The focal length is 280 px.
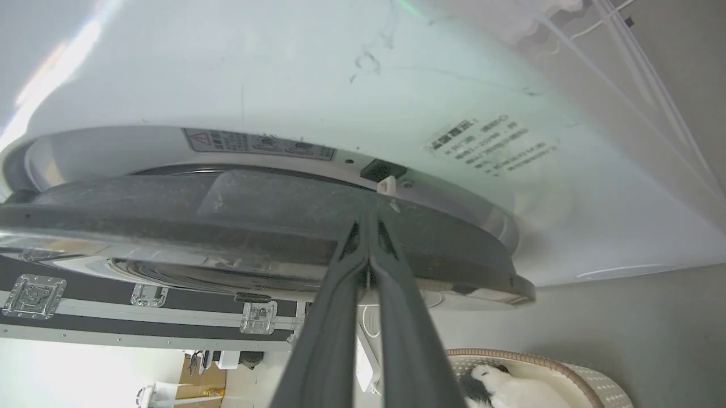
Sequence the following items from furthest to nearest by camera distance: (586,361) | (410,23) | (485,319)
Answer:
(485,319) > (586,361) > (410,23)

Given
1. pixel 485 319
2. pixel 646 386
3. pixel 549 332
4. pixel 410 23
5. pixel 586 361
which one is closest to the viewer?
pixel 410 23

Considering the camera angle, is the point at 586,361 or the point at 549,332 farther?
the point at 549,332

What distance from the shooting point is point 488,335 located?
0.576 meters

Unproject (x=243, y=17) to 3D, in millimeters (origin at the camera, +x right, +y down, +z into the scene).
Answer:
(-28, -42, 64)

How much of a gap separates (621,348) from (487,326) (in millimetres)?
231

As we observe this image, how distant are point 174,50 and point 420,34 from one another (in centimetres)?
6.4

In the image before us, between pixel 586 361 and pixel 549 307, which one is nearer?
pixel 586 361

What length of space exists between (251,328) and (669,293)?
108.7cm

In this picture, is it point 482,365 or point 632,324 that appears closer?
point 632,324

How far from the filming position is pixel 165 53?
74 mm

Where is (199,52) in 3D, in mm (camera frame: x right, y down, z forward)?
(-43, -40, 74)

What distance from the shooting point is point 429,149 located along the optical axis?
0.324 feet

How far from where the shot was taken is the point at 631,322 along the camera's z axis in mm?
389

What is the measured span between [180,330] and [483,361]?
909 mm

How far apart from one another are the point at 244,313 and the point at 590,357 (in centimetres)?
97.9

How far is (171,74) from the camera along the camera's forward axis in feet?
0.263

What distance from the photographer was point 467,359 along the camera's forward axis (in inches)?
19.01

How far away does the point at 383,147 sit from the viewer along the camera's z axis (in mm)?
99

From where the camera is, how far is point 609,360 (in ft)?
1.301

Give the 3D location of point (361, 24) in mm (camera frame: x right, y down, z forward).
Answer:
(0, -40, 63)

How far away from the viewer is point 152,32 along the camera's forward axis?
6.8 cm
